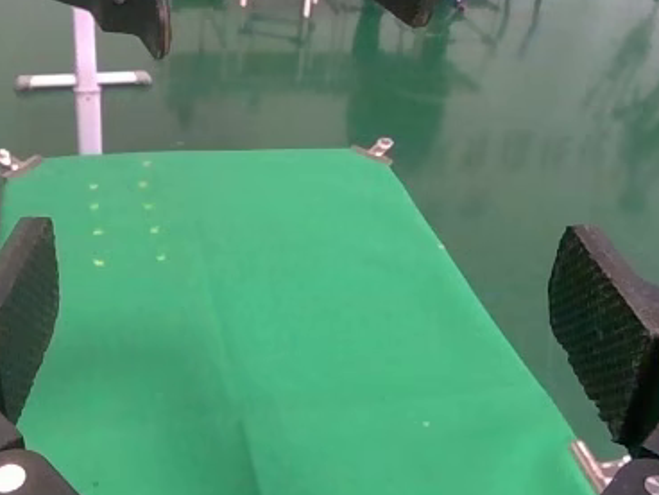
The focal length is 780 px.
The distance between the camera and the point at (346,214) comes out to one hundred fifteen centimetres.
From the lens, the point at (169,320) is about ninety-five centimetres away.
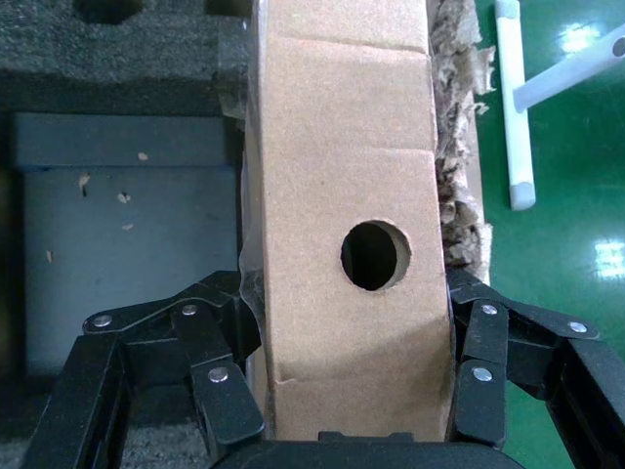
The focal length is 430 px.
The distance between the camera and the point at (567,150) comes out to one hundred eight centimetres.
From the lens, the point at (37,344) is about thirty-four centimetres away.
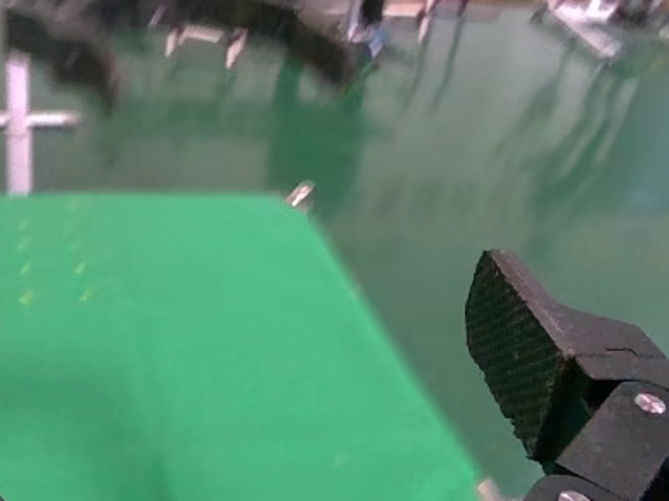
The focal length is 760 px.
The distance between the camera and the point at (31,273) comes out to one hundred three centimetres.
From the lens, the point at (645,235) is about two hundred fifty-seven centimetres away.
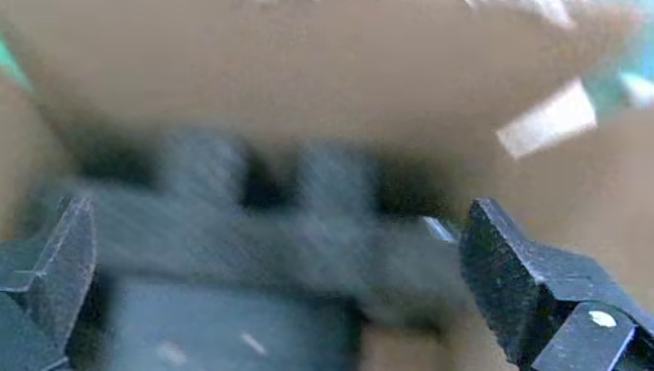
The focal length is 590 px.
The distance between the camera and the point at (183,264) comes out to thirty-one centimetres.
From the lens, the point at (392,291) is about thirty-three centimetres away.
